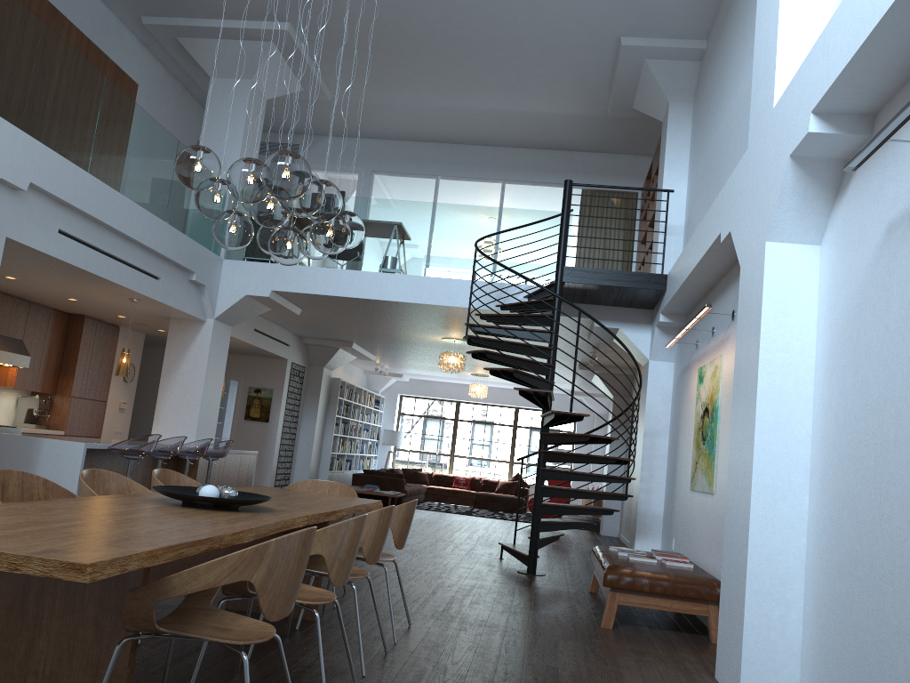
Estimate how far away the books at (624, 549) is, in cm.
716.5
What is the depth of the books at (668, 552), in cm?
715.3
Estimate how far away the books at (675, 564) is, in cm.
651.6
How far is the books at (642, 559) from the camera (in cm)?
657.8
